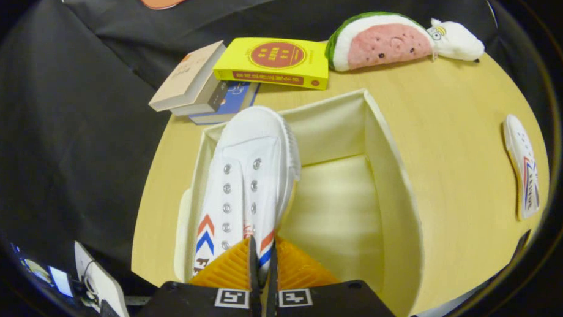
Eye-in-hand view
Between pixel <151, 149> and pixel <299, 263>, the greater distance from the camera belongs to pixel <151, 149>.
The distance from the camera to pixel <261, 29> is 536mm.
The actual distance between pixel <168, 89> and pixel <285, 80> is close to 304mm.
